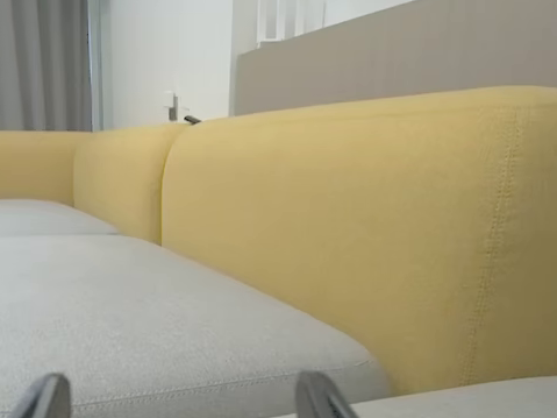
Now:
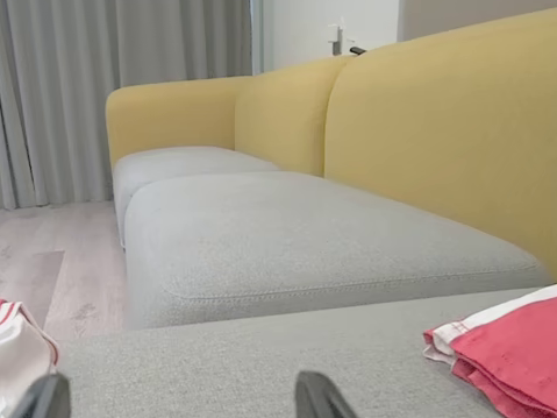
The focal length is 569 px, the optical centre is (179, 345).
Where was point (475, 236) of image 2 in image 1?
[310, 326]
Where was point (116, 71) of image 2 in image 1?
out of view
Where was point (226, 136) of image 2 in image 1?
[64, 191]
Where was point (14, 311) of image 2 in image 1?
out of view
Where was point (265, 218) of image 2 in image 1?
[92, 300]
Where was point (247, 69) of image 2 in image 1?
[86, 123]
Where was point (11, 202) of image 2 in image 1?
out of view
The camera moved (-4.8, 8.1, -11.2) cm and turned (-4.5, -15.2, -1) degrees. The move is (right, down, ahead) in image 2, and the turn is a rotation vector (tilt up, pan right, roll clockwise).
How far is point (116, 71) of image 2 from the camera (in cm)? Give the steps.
Same point in image 1: out of view, so can't triangulate
Depth: about 353.9 cm
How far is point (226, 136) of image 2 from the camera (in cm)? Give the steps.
Same point in image 1: (64, 191)
Lens distortion: small
Corrected for the turn = (64, 191) rotated by (4.5, 15.2, 1) degrees = (219, 144)
Shift in y = 144 - 136 = 8 px, too small to triangulate
Depth: about 287.9 cm
